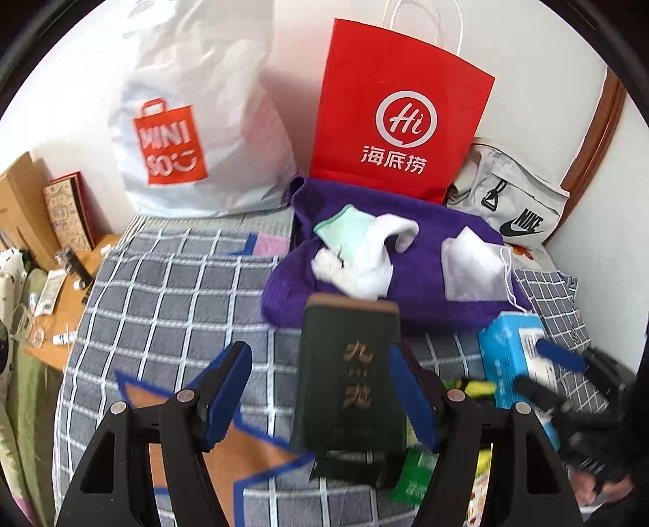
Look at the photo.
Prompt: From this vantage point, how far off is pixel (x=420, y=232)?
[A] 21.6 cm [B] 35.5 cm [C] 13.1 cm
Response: [B]

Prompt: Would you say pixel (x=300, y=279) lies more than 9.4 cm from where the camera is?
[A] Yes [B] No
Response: [A]

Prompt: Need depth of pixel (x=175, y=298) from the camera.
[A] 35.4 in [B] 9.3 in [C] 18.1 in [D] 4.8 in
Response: [B]

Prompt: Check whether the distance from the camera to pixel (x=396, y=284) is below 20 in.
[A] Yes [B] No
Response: [A]

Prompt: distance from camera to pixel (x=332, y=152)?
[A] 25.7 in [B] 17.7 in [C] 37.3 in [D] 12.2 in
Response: [D]

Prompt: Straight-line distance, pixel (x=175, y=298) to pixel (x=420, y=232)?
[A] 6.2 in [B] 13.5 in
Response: [B]

